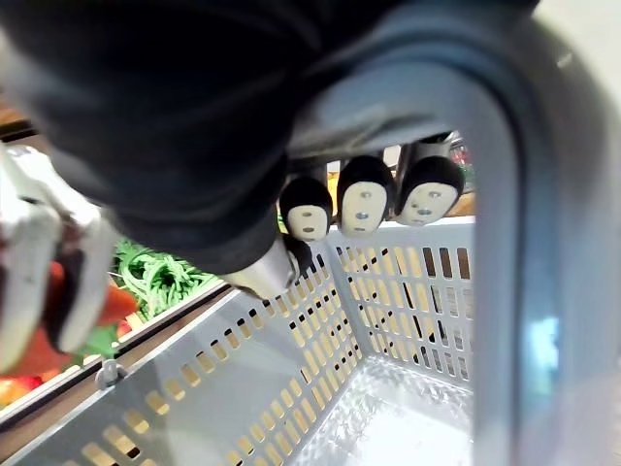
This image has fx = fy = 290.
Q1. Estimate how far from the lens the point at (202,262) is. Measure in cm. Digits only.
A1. 8.0

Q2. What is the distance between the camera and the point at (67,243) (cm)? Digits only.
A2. 13.1

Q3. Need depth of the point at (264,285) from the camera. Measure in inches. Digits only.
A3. 4.1

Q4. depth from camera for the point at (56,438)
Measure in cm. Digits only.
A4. 16.3

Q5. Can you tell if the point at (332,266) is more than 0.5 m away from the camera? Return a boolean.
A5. false

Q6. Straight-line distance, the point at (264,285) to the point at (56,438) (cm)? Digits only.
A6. 17.1

